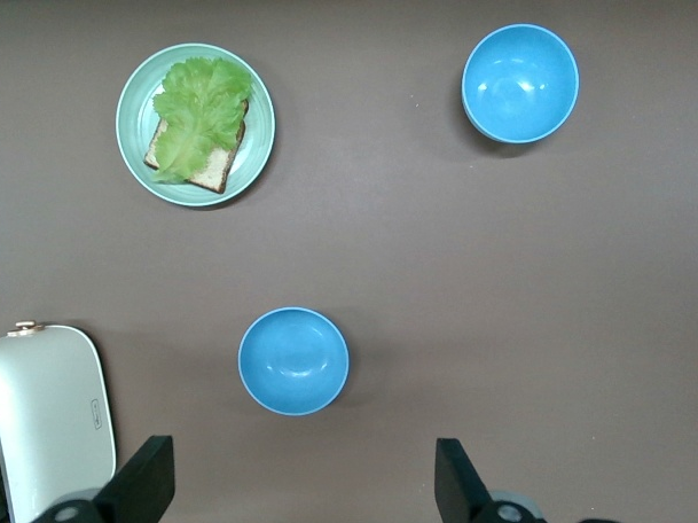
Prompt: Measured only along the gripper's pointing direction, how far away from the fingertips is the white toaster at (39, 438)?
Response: 28.4 cm

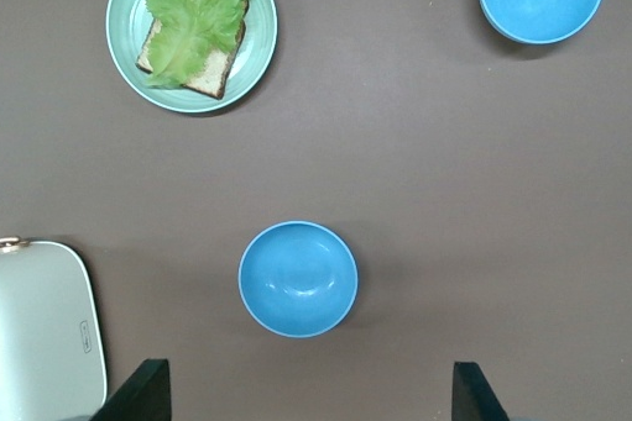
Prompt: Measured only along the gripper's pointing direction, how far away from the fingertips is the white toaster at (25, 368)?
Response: 28.5 cm

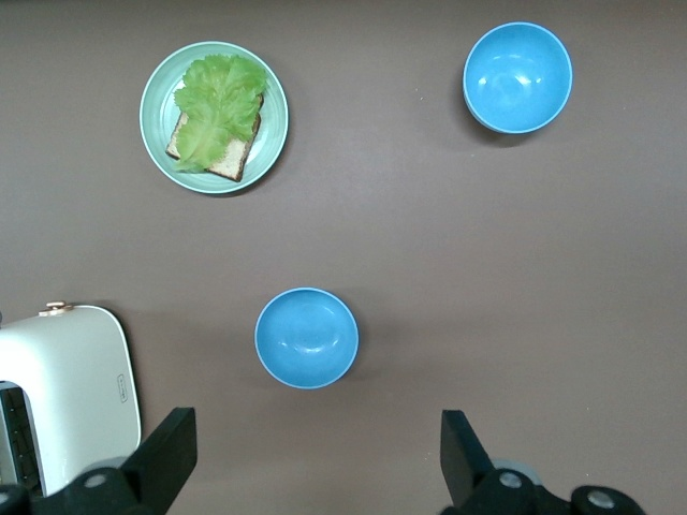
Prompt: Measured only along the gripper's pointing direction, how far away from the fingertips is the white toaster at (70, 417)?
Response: 28.5 cm

